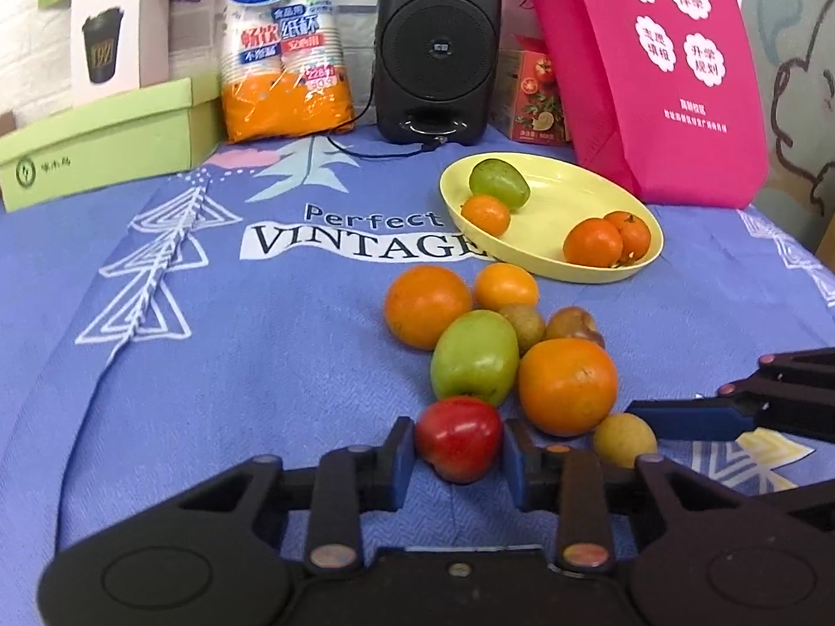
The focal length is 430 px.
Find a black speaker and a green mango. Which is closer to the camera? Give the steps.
Black speaker: at (436, 48), depth ≈ 37.4 cm
Green mango: at (475, 359), depth ≈ 17.4 cm
Depths: 17.4 < 37.4
Answer: green mango
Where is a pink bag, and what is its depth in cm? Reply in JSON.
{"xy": [642, 25], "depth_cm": 36.4}
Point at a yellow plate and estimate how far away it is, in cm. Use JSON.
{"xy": [568, 195], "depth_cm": 38.2}
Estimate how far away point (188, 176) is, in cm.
32.5
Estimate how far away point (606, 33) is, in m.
0.338
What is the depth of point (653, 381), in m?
0.212
